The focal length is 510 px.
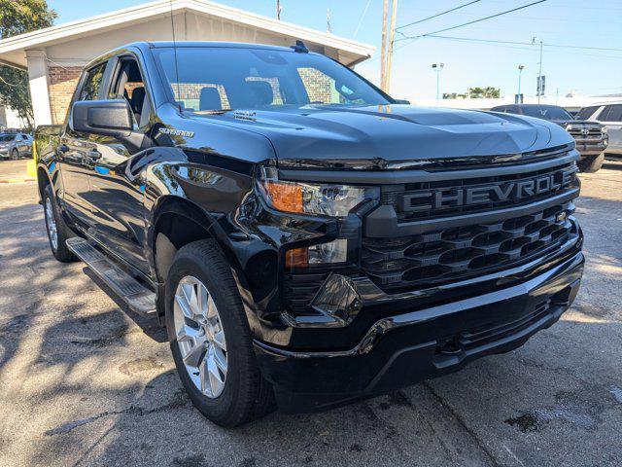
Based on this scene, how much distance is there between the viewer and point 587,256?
5383mm

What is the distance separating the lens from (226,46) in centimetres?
363

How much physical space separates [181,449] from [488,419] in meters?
1.48

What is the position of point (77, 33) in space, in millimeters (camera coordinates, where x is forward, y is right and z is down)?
(14148, -6423, -5488)

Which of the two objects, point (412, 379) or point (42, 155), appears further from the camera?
point (42, 155)

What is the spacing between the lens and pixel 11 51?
46.9 feet

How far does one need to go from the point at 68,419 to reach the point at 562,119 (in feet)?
45.4

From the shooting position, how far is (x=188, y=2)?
46.4 ft

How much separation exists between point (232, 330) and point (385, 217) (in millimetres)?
787

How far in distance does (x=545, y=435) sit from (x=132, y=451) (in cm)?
191

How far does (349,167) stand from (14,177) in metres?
16.5

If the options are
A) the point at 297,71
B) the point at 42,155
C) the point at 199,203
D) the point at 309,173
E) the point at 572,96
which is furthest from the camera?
the point at 572,96

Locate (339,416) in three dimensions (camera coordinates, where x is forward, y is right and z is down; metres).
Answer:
(2.57, 0.14, 0.92)

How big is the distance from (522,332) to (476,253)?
52 centimetres

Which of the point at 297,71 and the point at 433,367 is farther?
the point at 297,71

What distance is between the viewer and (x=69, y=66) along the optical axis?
49.5 ft

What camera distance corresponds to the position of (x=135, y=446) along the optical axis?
2.37 meters

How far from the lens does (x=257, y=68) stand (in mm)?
3492

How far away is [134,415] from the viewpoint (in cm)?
262

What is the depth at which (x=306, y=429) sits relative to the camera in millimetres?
2479

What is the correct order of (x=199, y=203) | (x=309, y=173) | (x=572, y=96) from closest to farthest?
(x=309, y=173)
(x=199, y=203)
(x=572, y=96)

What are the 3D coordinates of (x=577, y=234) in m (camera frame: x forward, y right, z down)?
(2.80, 1.45, 0.01)

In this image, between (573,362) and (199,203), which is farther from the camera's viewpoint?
(573,362)
